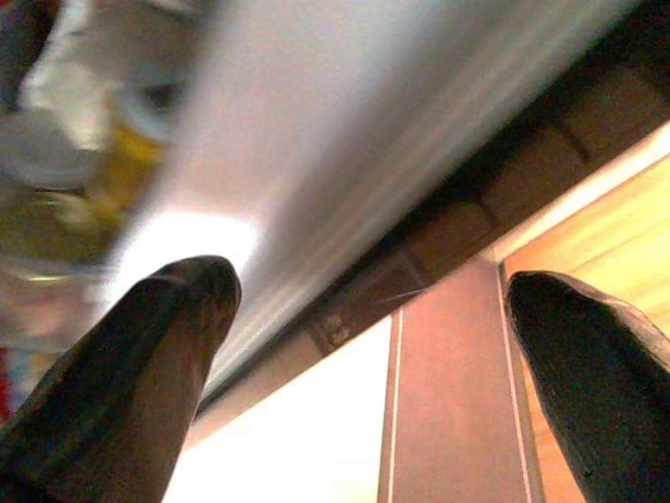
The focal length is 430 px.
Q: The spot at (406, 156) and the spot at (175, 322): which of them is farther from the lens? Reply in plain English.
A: The spot at (406, 156) sits farther back.
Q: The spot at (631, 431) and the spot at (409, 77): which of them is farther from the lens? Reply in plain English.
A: The spot at (409, 77) sits farther back.
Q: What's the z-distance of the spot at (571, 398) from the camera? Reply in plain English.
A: 76mm.
